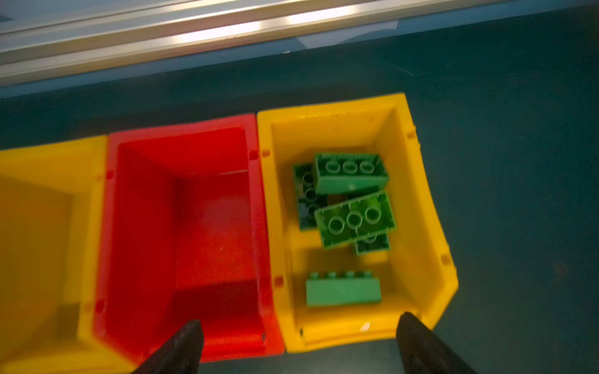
Q: What horizontal direction, left or right, takes the green brick near column 348, row 287 to the red bin near column 184, row 266 in this picture?
[A] left [B] right
A: [A] left
Q: The yellow bin near column 369, row 125 stays where it is. Does the red bin near column 184, row 266 need to be moved left or right to reach it?
[A] left [B] right
A: [B] right
Q: vertically in the picture, does the yellow bin near column 369, row 125 go down or up to reach the red bin near column 184, row 266?
[A] up [B] down
A: [B] down
Q: Given the yellow bin near column 369, row 125, is the green brick near column 348, row 287 down or up from it in the picture?
[A] up [B] down
A: [B] down
